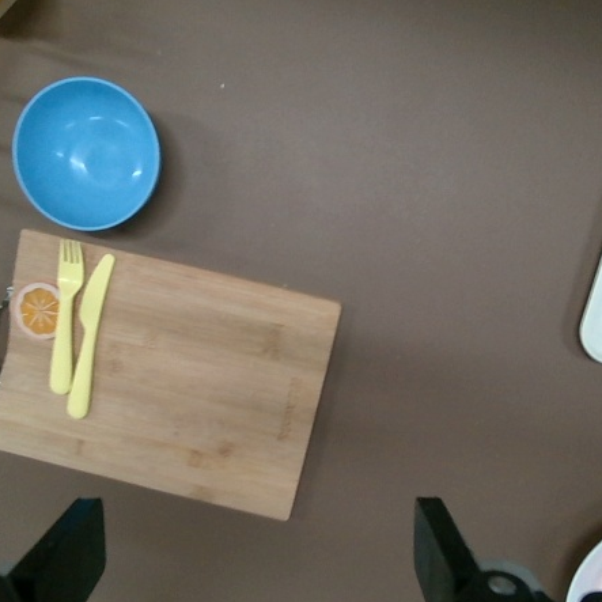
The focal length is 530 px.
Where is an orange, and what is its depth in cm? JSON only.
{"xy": [37, 301], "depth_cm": 53.1}
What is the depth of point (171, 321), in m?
0.532
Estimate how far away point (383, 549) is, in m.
0.563
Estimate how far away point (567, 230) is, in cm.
51.3
